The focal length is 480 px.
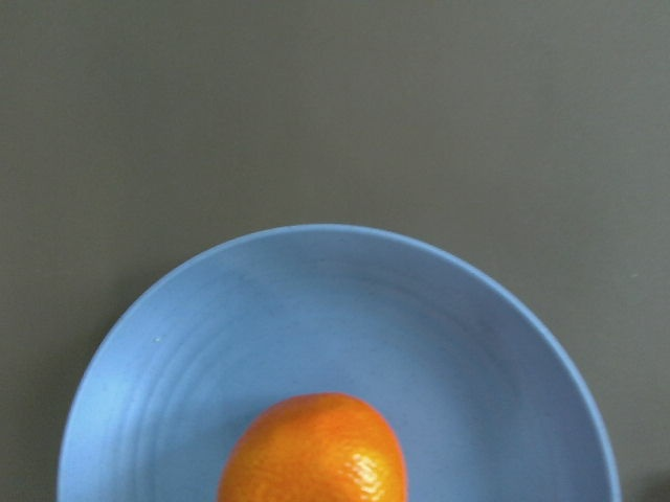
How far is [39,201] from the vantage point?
0.248 meters

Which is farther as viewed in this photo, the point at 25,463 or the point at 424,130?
the point at 25,463

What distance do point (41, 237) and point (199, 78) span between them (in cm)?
11.5

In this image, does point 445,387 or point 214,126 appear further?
point 214,126

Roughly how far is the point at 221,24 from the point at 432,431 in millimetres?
213

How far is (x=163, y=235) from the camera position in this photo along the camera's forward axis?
236 millimetres

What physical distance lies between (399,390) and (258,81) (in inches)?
6.19

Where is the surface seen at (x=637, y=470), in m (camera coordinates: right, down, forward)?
(0.124, 0.091, 0.199)

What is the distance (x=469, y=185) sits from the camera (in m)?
0.214

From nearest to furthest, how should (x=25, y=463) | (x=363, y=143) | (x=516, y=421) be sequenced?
1. (x=516, y=421)
2. (x=363, y=143)
3. (x=25, y=463)

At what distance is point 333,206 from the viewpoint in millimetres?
223

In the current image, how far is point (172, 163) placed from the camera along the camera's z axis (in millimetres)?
237

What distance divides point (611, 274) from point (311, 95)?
154mm

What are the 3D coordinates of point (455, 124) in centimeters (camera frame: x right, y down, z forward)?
(5.3, -5.5, 21.5)

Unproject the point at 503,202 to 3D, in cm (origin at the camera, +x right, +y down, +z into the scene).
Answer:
(7.3, -2.1, 21.1)

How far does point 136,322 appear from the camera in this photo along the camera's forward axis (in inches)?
8.25

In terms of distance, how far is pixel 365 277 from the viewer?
0.205 metres

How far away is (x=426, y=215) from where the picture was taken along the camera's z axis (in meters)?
0.216

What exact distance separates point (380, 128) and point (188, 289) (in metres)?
0.112

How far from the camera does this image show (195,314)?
0.214m

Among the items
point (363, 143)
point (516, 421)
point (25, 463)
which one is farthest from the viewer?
point (25, 463)

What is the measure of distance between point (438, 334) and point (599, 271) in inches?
2.87
